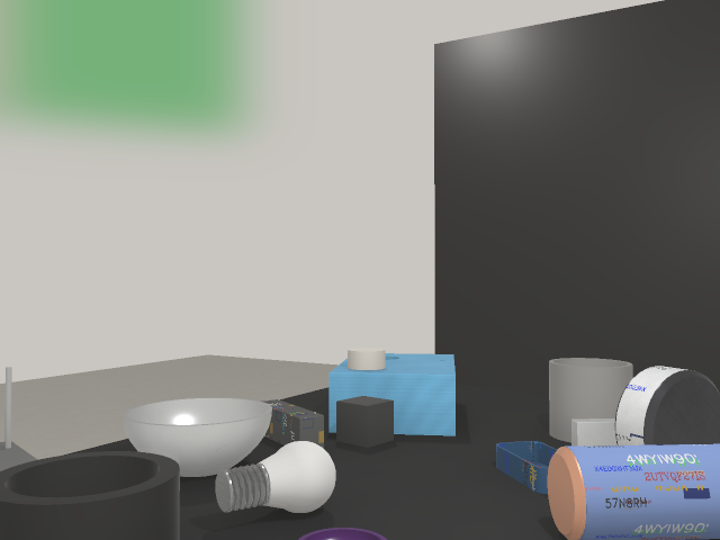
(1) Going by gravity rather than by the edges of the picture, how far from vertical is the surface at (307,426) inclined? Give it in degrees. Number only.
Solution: 0
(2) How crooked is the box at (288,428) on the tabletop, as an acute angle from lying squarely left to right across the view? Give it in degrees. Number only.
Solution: 57
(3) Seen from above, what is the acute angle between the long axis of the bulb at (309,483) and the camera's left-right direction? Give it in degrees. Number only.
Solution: 34
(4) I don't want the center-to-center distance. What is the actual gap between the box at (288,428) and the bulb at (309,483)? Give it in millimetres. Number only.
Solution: 123
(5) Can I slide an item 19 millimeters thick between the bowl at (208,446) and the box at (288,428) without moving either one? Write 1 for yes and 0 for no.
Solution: 1
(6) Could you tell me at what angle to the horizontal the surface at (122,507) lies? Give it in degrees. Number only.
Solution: 90
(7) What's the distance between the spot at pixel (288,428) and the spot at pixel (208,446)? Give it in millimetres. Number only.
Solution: 123
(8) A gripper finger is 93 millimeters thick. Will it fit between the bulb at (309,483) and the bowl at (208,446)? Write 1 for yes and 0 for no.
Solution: 0
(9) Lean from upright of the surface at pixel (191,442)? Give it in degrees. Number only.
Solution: 19
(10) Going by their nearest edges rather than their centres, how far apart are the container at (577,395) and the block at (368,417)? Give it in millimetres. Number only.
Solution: 153
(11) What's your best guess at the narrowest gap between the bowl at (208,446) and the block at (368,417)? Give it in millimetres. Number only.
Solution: 80
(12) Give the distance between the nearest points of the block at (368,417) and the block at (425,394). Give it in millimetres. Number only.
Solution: 6
